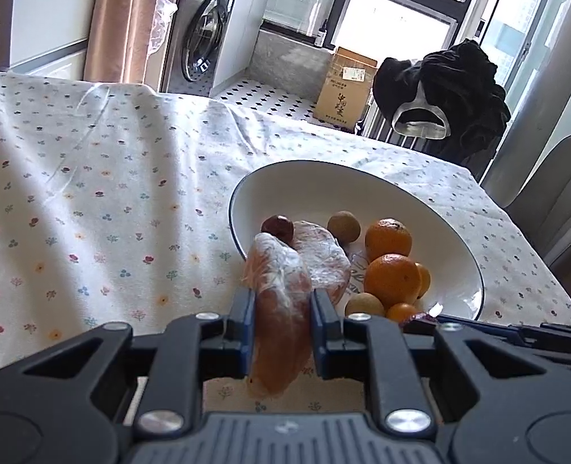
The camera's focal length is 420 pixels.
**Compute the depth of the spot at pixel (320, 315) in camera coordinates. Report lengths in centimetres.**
That's 11.8 cm.

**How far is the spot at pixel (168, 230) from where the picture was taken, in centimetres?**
Looks like 30.8 cm.

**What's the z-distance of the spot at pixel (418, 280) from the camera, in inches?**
Looks like 11.6 in.

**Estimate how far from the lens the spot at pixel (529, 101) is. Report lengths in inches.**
Looks like 46.2 in.

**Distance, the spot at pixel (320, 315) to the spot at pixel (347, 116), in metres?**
Just about 2.535 m.

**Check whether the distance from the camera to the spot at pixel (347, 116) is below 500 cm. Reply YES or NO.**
YES

